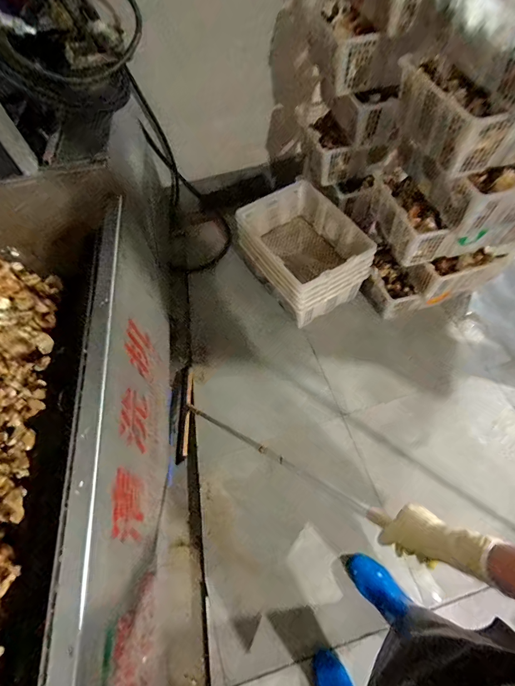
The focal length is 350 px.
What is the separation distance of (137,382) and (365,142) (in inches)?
46.77

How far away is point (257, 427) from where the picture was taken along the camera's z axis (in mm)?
1272

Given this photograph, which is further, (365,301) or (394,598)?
(365,301)

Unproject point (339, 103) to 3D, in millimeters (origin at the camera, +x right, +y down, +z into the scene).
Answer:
(290, -847, 1229)

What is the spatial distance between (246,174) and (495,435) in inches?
65.68

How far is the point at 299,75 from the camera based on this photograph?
5.016 feet

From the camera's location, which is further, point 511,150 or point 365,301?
point 365,301

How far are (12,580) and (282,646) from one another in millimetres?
717

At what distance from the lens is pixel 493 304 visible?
1430mm

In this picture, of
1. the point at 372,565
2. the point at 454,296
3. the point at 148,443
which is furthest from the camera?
the point at 454,296

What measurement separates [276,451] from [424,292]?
0.82 m

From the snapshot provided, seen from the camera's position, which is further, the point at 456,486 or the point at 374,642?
the point at 456,486

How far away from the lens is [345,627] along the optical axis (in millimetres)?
958

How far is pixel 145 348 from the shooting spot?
3.230 ft

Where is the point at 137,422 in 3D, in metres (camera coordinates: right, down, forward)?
(-0.290, 0.192, 0.840)

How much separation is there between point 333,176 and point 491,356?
952 mm

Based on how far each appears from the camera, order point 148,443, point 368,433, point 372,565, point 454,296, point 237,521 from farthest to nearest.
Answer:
point 454,296, point 368,433, point 237,521, point 372,565, point 148,443

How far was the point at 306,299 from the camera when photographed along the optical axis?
1330mm

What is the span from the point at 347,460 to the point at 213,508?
48.0 centimetres

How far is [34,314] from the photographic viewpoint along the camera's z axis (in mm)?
1121

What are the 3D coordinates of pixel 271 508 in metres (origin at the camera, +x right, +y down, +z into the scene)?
(0.044, 0.536, 1.126)

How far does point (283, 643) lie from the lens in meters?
0.96

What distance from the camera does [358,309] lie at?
1.49 metres
